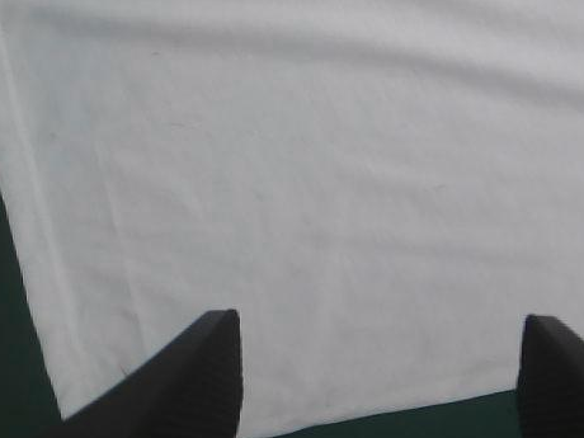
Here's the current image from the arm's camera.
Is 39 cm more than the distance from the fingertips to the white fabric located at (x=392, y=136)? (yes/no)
Yes.
